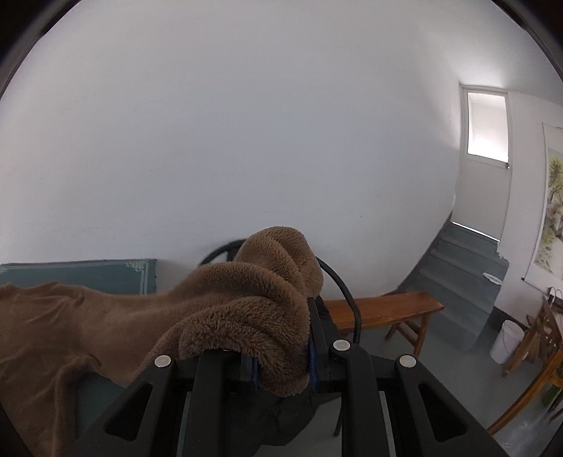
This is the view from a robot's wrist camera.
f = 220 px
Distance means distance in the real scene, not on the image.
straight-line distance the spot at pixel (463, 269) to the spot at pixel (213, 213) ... 66.3 in
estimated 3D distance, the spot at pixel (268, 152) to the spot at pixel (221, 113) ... 8.2 in
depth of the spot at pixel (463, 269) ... 47.0 in
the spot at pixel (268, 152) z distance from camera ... 26.9 in
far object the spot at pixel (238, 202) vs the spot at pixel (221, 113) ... the spot at pixel (238, 202)
